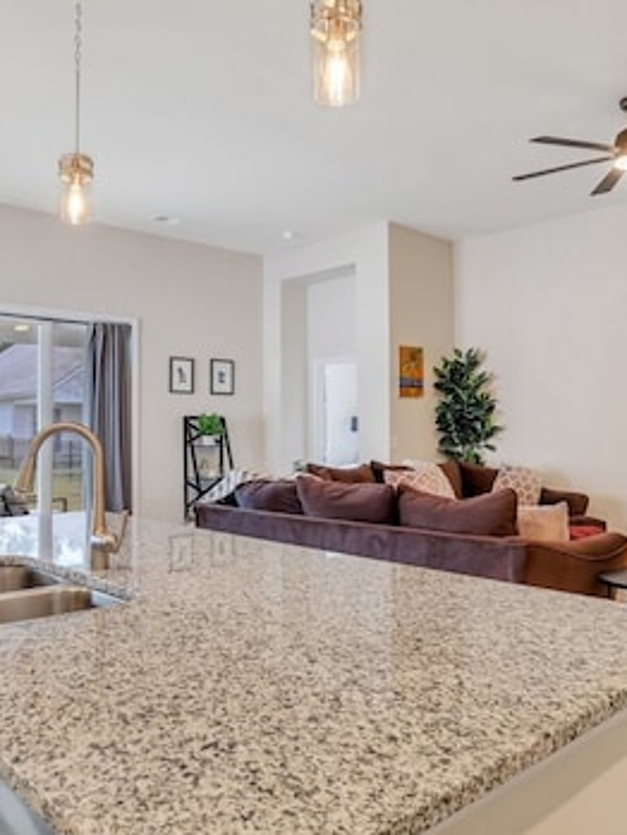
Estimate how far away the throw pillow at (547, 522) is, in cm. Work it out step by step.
Edges: (516, 522), (569, 522)
Actual size ≈ 27.1 cm
Size in pixels = 569 − 516 = 53 px
Focal length ≈ 710 px
Distance = focal length × actual size ÷ size in pixels = 710 × 27.1 ÷ 53 = 363.0 cm
